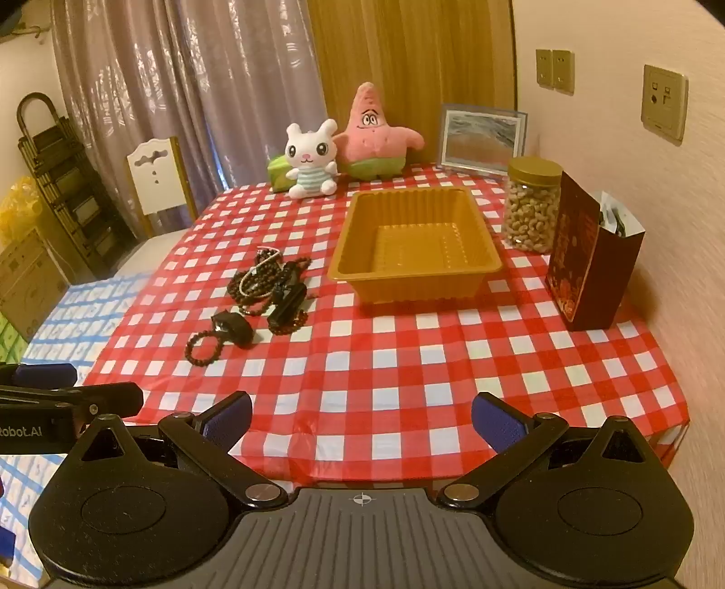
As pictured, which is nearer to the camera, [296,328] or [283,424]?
[283,424]

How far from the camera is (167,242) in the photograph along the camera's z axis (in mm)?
1474

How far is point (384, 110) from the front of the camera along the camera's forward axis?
73.5cm

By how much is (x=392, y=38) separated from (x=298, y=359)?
74.8 cm

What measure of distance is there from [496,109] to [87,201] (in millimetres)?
2380

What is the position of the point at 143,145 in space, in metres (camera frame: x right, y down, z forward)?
(-1.099, -0.847, 1.290)

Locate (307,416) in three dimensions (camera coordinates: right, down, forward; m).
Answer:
(-0.055, 0.103, 0.327)

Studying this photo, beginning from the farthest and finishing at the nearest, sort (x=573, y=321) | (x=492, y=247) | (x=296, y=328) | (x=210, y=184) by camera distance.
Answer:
(x=210, y=184), (x=296, y=328), (x=492, y=247), (x=573, y=321)

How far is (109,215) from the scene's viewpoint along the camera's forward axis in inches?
72.22

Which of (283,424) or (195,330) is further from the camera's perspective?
(195,330)

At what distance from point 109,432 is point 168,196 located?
5.858 ft

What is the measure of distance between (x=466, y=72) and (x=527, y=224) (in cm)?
49.1

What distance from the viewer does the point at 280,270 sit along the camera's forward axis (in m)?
0.529

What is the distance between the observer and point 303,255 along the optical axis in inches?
22.35

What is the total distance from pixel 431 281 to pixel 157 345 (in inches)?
15.82

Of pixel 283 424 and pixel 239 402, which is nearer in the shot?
pixel 239 402

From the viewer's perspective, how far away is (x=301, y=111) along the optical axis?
4.760 ft

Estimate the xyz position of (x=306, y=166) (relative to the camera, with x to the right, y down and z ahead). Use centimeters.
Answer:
(-12.2, -32.6, 69.7)

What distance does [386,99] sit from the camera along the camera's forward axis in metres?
0.715

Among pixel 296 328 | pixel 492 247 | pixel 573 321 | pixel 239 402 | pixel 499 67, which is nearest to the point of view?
pixel 239 402

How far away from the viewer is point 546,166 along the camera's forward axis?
42.2 cm

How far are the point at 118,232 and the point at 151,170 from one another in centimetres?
88.7

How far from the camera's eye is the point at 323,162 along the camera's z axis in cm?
69.2
